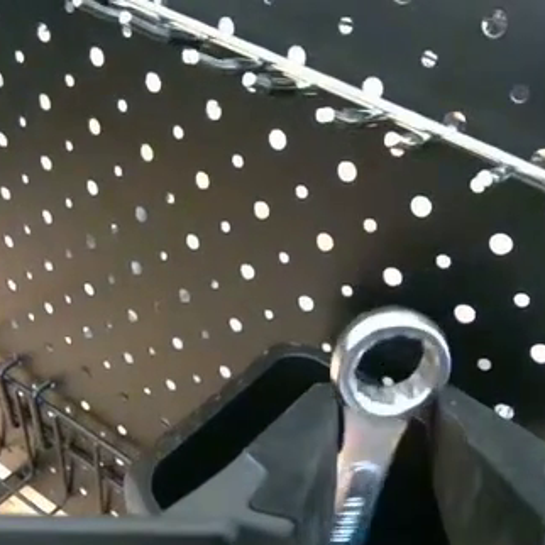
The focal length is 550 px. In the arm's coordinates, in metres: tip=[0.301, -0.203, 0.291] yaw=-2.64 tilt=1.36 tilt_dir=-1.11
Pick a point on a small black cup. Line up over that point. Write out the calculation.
Small black cup: at (232, 427)
Going straight down, the gripper lands at: (387, 400)
Gap right in the picture ≈ -0.032 m
Gap up in the picture ≈ 0.035 m, after correcting for the viewing angle (in raw pixels, the point is below the landing spot)
Picture right, in the arm's axes = (cos(yaw), sin(yaw)) = (cos(-2.64), sin(-2.64)) = (-0.877, -0.481)
Picture up, in the arm's axes = (-sin(yaw), cos(yaw)) = (0.481, -0.877)
Move = gap right × picture right + gap up × picture up = -0.032 × (-0.877, -0.481) + 0.035 × (0.481, -0.877) = (0.045, -0.015) m
Goal = tip + move = (0.301, -0.203) + (0.045, -0.015) = (0.346, -0.218) m
Distance to move = √(0.045² + (-0.015)²) = 0.047 m
Lined up to begin with (within 0.02 m)? 0.047 ≥ 0.02, so no
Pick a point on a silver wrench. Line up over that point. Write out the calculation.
Silver wrench: at (385, 369)
Going straight down, the gripper lands at: (387, 400)
Gap right in the picture ≈ -0.001 m
Gap up in the picture ≈ 0.006 m
Picture right, in the arm's axes = (cos(yaw), sin(yaw)) = (cos(-2.64), sin(-2.64)) = (-0.877, -0.481)
Picture up, in the arm's axes = (-sin(yaw), cos(yaw)) = (0.481, -0.877)
Move = gap right × picture right + gap up × picture up = -0.001 × (-0.877, -0.481) + 0.006 × (0.481, -0.877) = (0.004, -0.005) m
Goal = tip + move = (0.301, -0.203) + (0.004, -0.005) = (0.305, -0.208) m
Distance to move = √(0.004² + (-0.005)²) = 0.006 m
Lined up to begin with (within 0.02 m)? 0.006 < 0.02, so yes
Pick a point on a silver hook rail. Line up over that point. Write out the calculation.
Silver hook rail: at (364, 105)
Going straight down, the gripper lands at: (387, 400)
Gap right in the picture ≈ -0.011 m
Gap up in the picture ≈ 0.081 m
Picture right, in the arm's axes = (cos(yaw), sin(yaw)) = (cos(-2.64), sin(-2.64)) = (-0.877, -0.481)
Picture up, in the arm's axes = (-sin(yaw), cos(yaw)) = (0.481, -0.877)
Move = gap right × picture right + gap up × picture up = -0.011 × (-0.877, -0.481) + 0.081 × (0.481, -0.877) = (0.049, -0.066) m
Goal = tip + move = (0.301, -0.203) + (0.049, -0.066) = (0.350, -0.269) m
Distance to move = √(0.049² + (-0.066)²) = 0.082 m
Lined up to begin with (within 0.02 m)? 0.082 ≥ 0.02, so no
